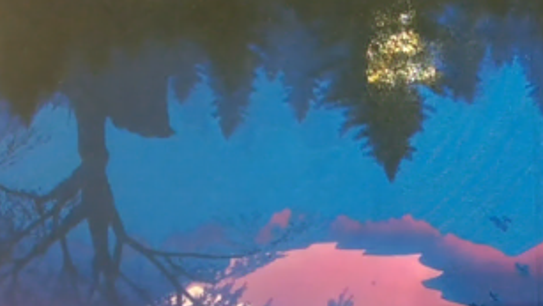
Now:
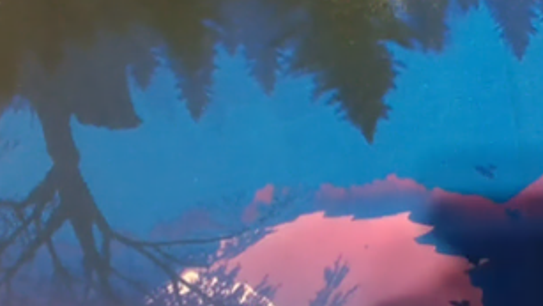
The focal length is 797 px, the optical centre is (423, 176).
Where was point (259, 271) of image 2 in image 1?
[263, 294]
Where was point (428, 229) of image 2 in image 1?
[437, 273]
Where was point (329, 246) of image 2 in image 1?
[337, 278]
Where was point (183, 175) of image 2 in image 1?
[204, 190]
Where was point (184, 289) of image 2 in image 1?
[187, 302]
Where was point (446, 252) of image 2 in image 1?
[451, 299]
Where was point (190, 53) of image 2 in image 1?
[230, 73]
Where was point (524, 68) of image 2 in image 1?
out of view
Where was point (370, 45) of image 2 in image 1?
[404, 87]
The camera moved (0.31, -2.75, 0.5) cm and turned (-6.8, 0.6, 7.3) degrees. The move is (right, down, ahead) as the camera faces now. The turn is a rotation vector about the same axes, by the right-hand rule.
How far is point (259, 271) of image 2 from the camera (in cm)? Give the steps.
Same point in image 1: (263, 294)
Lens distortion: small
Without the rotation = (263, 294) rotated by (6.8, -0.6, -7.3) degrees = (266, 219)
Parallax in y = 219 - 271 = -52 px
Pixels from centre = 219 - 176 = 43 px
Depth = (focal length · move down - pixels from centre · move ahead) / parallax = (797 · (-2.75) - 43 · 0.5) / (-52) = (-2191.75 - 21.5) / (-52) = -2213.25 / (-52) = 42.6 cm
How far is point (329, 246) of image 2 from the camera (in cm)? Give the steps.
Same point in image 1: (337, 278)
Lens distortion: small
Without the rotation = (337, 278) rotated by (6.8, -0.6, -7.3) degrees = (337, 194)
Parallax in y = 194 - 246 = -52 px
Pixels from centre = 194 - 176 = 18 px
Depth = (focal length · move down - pixels from centre · move ahead) / parallax = (797 · (-2.75) - 18 · 0.5) / (-52) = (-2191.75 - 9) / (-52) = -2200.75 / (-52) = 42.3 cm
